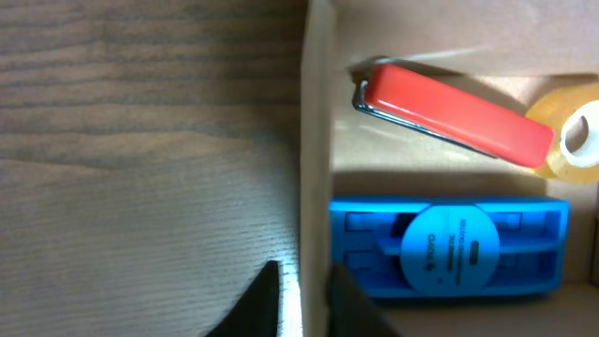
- Checking: how far is the surface at column 398, row 197 from my camera right now, in cm? Just the number.
= 16.8
- Order the surface at column 283, row 222 and the surface at column 387, row 69 by distance to the camera: which is closest?
= surface at column 387, row 69
- Of the surface at column 336, row 295 and the surface at column 85, row 201, which one is farther from the camera?
= surface at column 85, row 201
- what is distance between the surface at column 283, row 222 and the surface at column 387, row 69
Give it in cm. Just the number.
= 10.0
- The surface at column 282, row 104: more than 30 centimetres from the lens or not? (yes/no)
= no
- How far back from the lens is the surface at column 554, row 205, in cm? Just the number.
= 15.7
